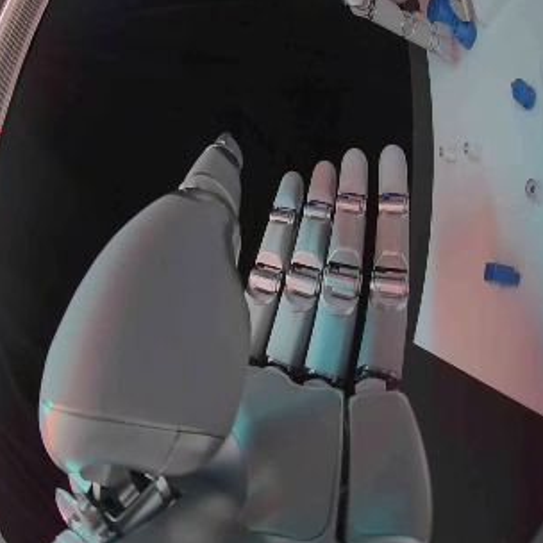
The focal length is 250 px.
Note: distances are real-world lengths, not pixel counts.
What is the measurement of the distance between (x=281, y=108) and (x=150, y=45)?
0.489m

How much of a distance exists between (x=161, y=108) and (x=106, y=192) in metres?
0.274

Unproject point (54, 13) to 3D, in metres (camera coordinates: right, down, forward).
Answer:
(-1.036, -1.018, 0.583)

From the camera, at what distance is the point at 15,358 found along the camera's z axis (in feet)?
2.079

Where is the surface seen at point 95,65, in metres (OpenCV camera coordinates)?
(-0.626, -0.602, 0.597)

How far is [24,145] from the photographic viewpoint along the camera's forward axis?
0.608m

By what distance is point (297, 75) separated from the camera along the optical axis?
0.594 meters

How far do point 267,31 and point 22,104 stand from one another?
3.716 feet

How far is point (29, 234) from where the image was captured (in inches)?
24.42

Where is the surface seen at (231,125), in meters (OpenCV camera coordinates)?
(-0.100, -0.313, 0.604)

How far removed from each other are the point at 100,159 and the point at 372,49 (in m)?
0.893

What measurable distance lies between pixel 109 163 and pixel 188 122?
0.917 feet

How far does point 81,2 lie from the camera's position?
0.586m

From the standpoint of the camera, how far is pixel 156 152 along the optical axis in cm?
60.8

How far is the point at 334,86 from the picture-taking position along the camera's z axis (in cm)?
59.2

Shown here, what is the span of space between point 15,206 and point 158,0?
0.906m

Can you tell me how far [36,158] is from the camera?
24.00 inches

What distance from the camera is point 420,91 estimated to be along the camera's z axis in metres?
0.278
